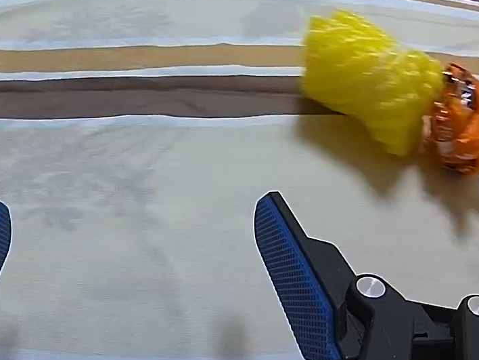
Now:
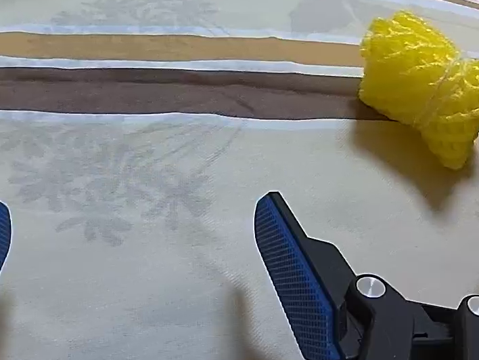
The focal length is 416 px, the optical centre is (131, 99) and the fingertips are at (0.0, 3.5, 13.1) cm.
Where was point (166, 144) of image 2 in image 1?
[119, 143]
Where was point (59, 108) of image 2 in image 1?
[27, 115]
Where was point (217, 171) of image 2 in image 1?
[163, 165]
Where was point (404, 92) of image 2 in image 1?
[339, 84]
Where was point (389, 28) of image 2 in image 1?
[326, 25]
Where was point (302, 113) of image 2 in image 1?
[247, 111]
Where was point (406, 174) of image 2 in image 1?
[349, 162]
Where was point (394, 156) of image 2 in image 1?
[337, 146]
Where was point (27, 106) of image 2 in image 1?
out of view
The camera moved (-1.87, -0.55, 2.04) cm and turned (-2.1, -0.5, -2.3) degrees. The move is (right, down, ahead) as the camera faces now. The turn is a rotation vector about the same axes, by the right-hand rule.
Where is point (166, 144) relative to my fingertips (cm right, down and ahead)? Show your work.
In image 1: (119, 143)
Lens distortion: small
Without the rotation = (119, 143) rotated by (2.1, 0.5, 2.3) degrees = (121, 127)
Parallax in x = 121 - 166 = -45 px
Pixels from centre = 121 - 131 = -10 px
Depth = (focal length · move right - pixels from centre · move ahead) / parallax = (416 · (-1.87) - (-10) · 2.04) / (-45) = (-777.92 - (-20.4)) / (-45) = -757.52 / (-45) = 16.8 cm
Right of the camera = (x - centre x) · depth / focal length = (166 - 131) · 16.8 / 416 = 1.4 cm
Down from the camera = (y - centre y) · depth / focal length = (144 - 99) · 16.8 / 416 = 1.8 cm
From the fingertips = (right, down, depth) - fingertips = (1.4, 1.8, 16.8) - (0.0, 3.5, 13.1) = (1.4, -1.7, 3.7) cm
Would closing now pinch that exact spot? no
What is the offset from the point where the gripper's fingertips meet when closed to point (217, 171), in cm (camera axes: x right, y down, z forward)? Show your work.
In image 1: (163, 165)
Lens distortion: small
Without the rotation = (163, 165) rotated by (2.1, 0.5, 2.3) degrees = (164, 151)
Parallax in x = 164 - 217 = -53 px
Pixels from centre = 164 - 131 = 33 px
Depth = (focal length · move right - pixels from centre · move ahead) / parallax = (416 · (-1.87) - 33 · 2.04) / (-53) = (-777.92 - 67.32) / (-53) = -845.24 / (-53) = 15.9 cm
Right of the camera = (x - centre x) · depth / focal length = (217 - 131) · 15.9 / 416 = 3.3 cm
Down from the camera = (y - centre y) · depth / focal length = (171 - 99) · 15.9 / 416 = 2.8 cm
From the fingertips = (right, down, depth) - fingertips = (3.3, 2.8, 15.9) - (0.0, 3.5, 13.1) = (3.3, -0.7, 2.8) cm
Would closing now pinch that exact spot? no
